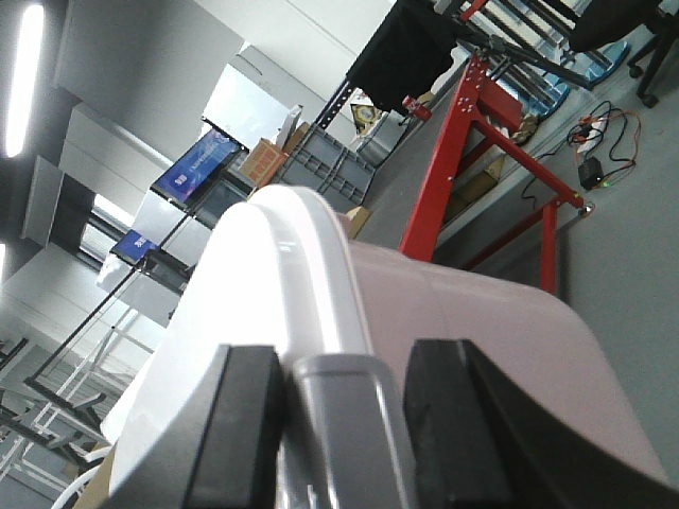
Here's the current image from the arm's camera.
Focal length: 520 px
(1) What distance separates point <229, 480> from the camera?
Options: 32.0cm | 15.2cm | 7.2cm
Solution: 7.2cm
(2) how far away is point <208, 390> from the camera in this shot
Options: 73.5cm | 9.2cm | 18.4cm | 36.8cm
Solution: 9.2cm
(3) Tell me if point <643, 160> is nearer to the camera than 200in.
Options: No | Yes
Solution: Yes
